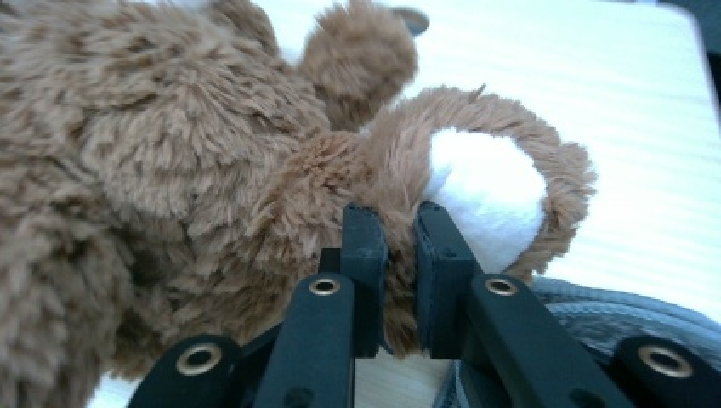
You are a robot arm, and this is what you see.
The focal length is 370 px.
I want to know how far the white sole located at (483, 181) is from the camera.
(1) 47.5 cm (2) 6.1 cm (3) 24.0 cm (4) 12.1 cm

(4)

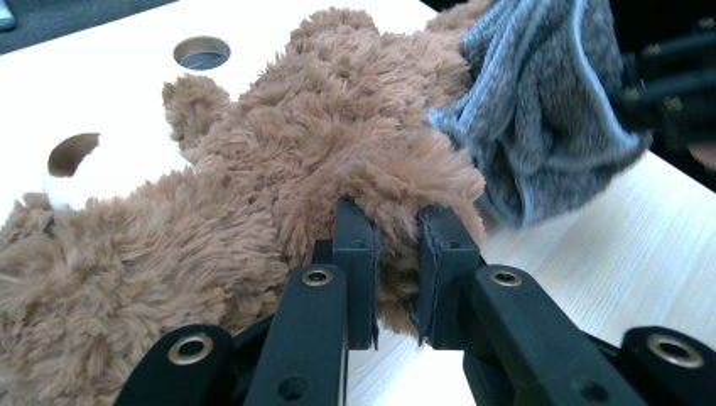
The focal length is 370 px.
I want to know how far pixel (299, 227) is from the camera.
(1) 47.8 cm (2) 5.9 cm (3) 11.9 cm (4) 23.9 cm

(3)

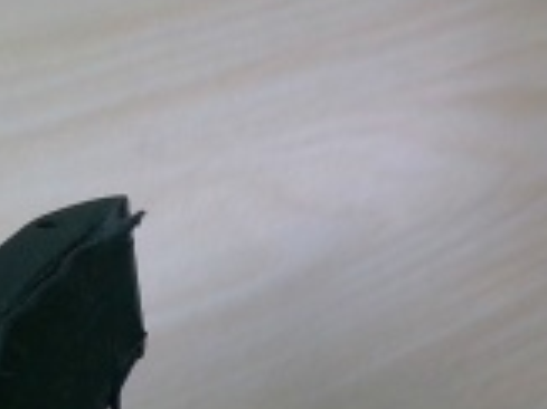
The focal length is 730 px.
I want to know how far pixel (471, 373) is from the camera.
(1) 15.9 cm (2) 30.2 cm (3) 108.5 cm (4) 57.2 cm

(1)

